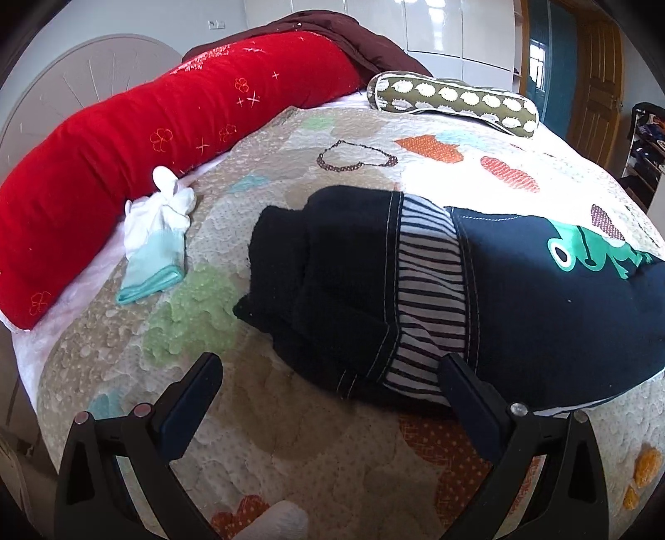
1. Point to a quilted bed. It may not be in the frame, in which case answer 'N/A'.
[291, 436]
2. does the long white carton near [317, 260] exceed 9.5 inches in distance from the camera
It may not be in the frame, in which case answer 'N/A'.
N/A
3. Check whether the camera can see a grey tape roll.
no
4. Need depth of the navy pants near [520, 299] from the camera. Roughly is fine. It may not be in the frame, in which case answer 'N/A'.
It's roughly 5 inches from the lens.
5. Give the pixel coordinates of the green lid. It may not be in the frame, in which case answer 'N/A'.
N/A
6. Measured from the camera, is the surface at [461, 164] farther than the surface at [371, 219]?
yes
